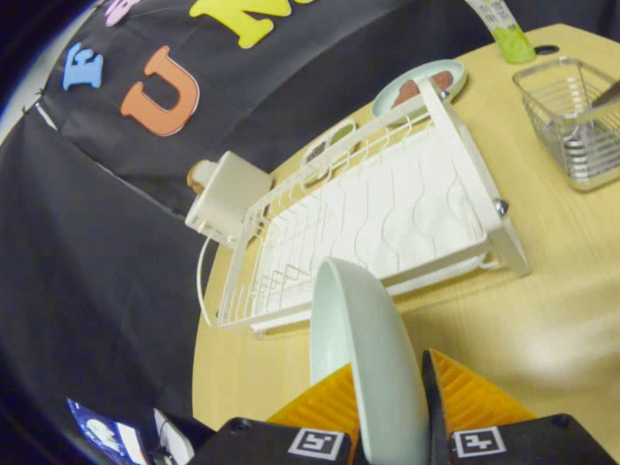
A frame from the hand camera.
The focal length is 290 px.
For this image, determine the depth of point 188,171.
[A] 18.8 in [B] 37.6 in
[B] 37.6 in
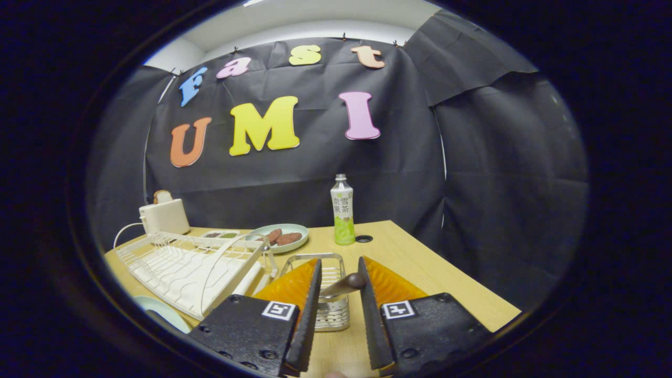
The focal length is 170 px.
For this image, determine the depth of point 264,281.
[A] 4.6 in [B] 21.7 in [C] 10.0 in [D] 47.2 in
[C] 10.0 in
